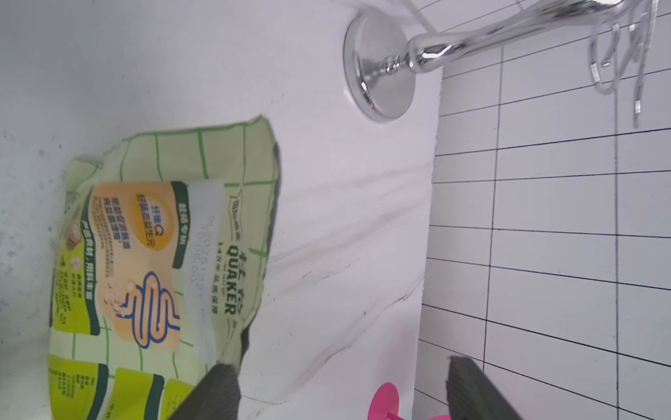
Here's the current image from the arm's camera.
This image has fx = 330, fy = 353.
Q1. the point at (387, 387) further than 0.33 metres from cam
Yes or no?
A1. yes

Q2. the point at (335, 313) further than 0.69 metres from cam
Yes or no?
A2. no

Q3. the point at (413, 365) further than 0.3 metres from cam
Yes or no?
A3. yes

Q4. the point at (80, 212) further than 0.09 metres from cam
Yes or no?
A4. yes

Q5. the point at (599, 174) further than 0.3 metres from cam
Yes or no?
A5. yes

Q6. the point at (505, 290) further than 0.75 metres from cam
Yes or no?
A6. no

